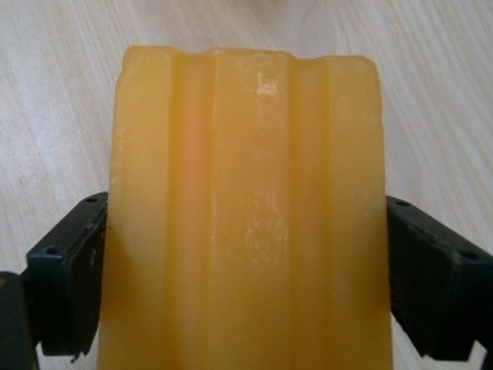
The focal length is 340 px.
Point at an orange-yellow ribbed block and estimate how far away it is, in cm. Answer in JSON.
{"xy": [247, 281], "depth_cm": 7.7}
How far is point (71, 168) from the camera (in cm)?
14.5
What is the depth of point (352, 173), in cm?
8.1
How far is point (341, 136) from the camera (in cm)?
8.2
